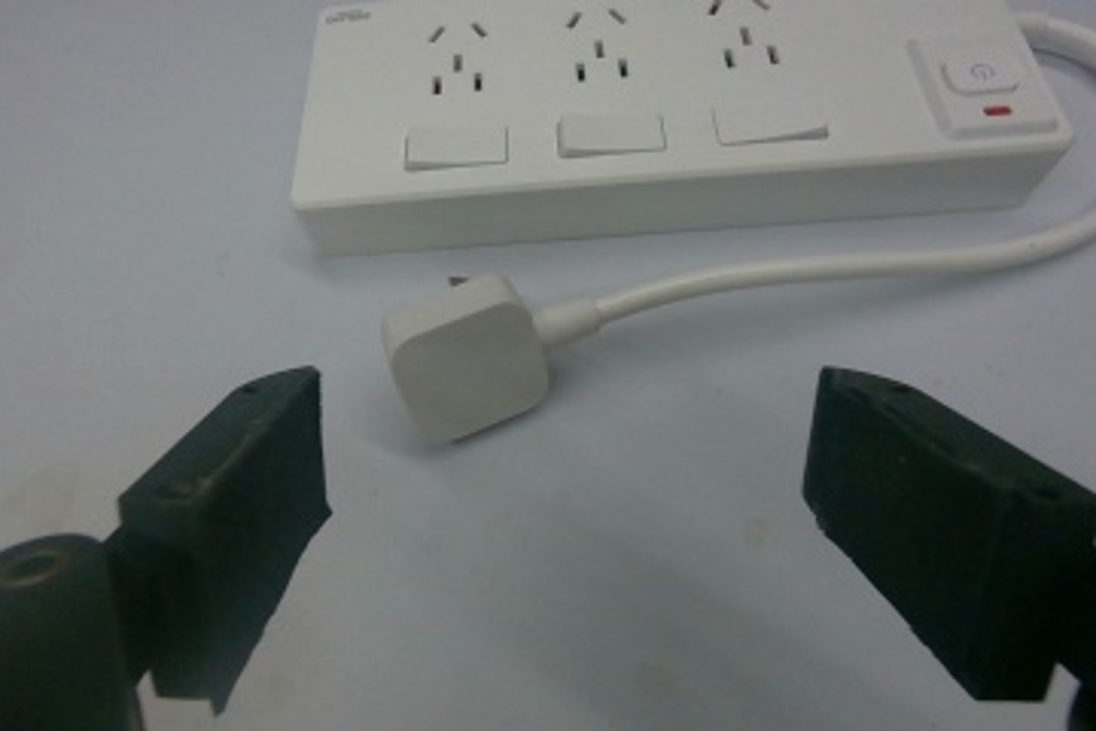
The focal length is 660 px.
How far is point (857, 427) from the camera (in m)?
0.09
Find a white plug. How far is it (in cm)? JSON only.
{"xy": [467, 354], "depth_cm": 15.6}
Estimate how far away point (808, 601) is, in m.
0.15
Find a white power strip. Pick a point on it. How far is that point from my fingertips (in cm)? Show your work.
Where the fingertips would meet: at (556, 415), depth ~ 11.2 cm
White power strip: at (668, 105), depth ~ 18.8 cm
Ahead = object depth - fingertip depth = 18.8 - 11.2 = 7.6 cm
Right of the fingertips ~ 3.8 cm
Down from the fingertips ~ -8.3 cm
Total distance = sqrt(ahead**2 + right**2 + down**2) = sqrt(7.6**2 + 3.8**2 + (-8.3)**2) = 11.9 cm
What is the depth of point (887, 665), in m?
0.14
